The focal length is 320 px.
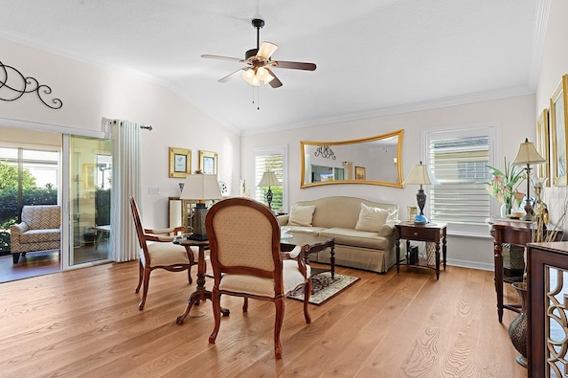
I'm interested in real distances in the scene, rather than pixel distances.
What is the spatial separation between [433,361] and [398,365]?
0.83 ft

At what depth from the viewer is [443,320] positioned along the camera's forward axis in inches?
110

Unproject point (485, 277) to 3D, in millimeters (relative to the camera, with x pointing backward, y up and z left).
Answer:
(-4177, -1155, -2627)

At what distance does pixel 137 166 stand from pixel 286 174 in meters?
2.86

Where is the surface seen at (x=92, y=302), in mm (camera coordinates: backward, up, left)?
(-3185, -1169, 1967)

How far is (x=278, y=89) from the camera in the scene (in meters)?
5.28

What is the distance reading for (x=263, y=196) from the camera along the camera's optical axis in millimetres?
7049

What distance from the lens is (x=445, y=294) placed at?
11.5 ft

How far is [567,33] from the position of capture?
7.03 feet

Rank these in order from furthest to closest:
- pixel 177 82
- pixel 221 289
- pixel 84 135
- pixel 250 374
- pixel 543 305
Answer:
pixel 177 82 → pixel 84 135 → pixel 221 289 → pixel 250 374 → pixel 543 305

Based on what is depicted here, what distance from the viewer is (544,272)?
57.2 inches

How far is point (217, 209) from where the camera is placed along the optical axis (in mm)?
2308

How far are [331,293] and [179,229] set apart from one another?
1.93 meters

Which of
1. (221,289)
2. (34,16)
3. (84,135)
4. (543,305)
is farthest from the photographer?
(84,135)

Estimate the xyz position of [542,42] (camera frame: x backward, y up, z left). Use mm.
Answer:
(-3312, 1490, -2630)

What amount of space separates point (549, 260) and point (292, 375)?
4.92ft

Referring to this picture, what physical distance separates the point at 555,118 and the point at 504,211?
65.3 inches

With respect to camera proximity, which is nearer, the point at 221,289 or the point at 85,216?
the point at 221,289

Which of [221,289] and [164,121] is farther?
[164,121]

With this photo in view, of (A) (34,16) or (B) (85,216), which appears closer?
(A) (34,16)

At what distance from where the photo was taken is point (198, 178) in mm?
2872

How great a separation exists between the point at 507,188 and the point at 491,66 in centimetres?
151

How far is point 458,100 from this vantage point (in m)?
4.78
